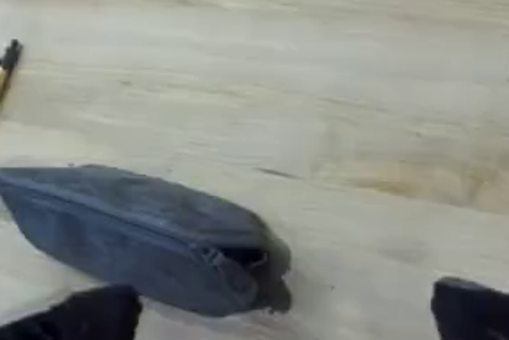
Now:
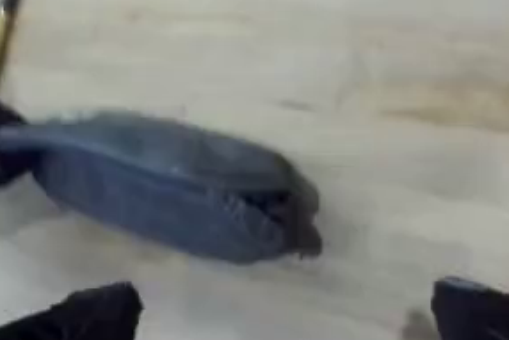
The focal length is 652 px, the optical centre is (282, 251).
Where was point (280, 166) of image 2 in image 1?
[256, 224]
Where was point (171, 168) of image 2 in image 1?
[154, 221]
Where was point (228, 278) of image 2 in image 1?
[200, 330]
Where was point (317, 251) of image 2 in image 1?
[286, 307]
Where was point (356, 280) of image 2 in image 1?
[322, 336]
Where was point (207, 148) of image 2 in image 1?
[189, 205]
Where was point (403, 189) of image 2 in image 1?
[368, 253]
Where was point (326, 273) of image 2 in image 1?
[293, 329]
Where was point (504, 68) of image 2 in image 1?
[462, 149]
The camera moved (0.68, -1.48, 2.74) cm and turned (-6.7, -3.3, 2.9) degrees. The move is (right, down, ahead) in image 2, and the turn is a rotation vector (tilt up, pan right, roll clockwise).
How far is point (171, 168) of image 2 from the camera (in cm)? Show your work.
Same point in image 1: (154, 221)
Lens distortion: small
With the camera's turn undone = (154, 221) rotated by (6.7, 3.3, -2.9) degrees = (188, 150)
Shift in y = 150 - 168 = -18 px
Pixels from centre = 150 - 251 = -101 px
Depth = (focal length * move down - pixels from centre * move ahead) / shift = (652 * (-1.48) - (-101) * 2.74) / (-18) = (-964.96 - (-276.74)) / (-18) = -688.22 / (-18) = 38.2 cm
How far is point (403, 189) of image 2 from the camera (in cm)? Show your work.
Same point in image 1: (368, 253)
Lens distortion: small
With the camera's turn undone = (368, 253) rotated by (6.7, 3.3, -2.9) degrees = (405, 171)
Shift in y = 171 - 189 = -18 px
Pixels from centre = 171 - 251 = -80 px
Depth = (focal length * move down - pixels from centre * move ahead) / shift = (652 * (-1.48) - (-80) * 2.74) / (-18) = (-964.96 - (-219.2)) / (-18) = -745.76 / (-18) = 41.4 cm
